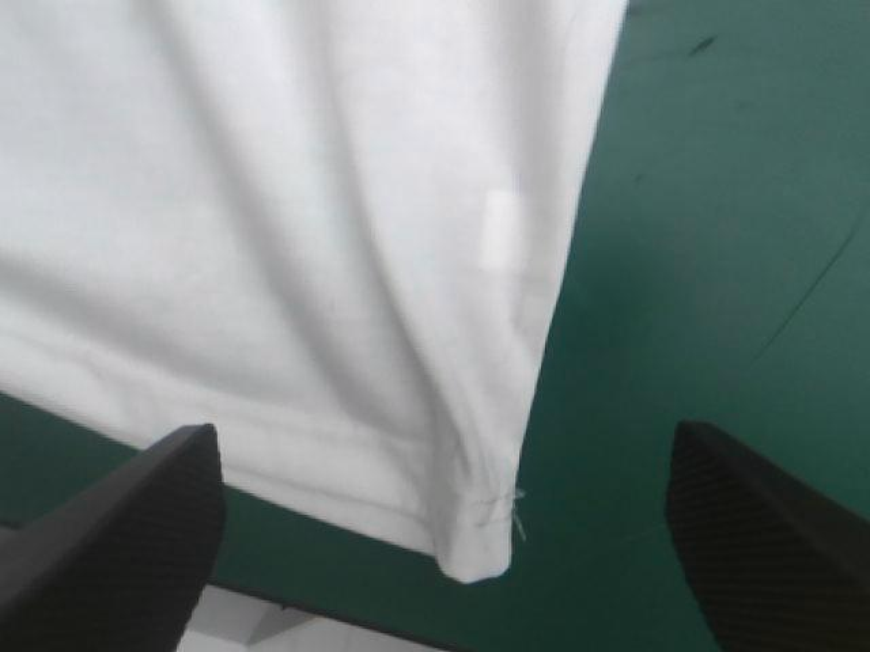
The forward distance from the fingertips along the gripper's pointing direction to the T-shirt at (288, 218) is 3in.
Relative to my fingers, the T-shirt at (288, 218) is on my left.
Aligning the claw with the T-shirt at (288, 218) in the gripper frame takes 2in to the left and 1in up.
